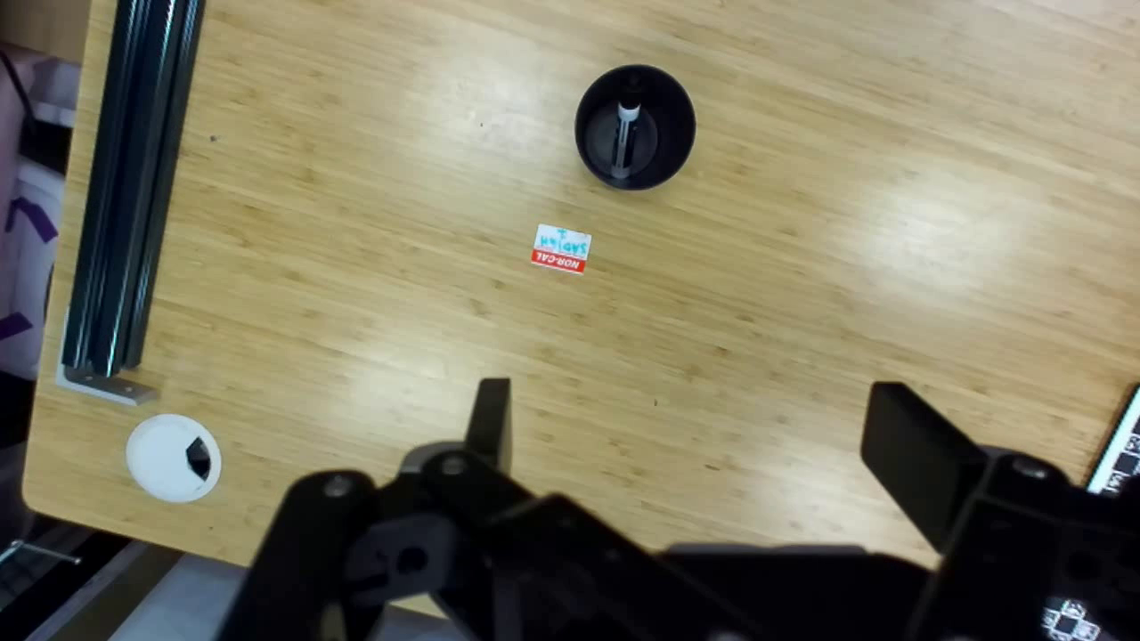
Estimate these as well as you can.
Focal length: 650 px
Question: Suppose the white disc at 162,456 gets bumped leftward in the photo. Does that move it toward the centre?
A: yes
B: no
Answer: B

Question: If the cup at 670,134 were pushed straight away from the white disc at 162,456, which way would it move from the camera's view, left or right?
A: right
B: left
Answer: A

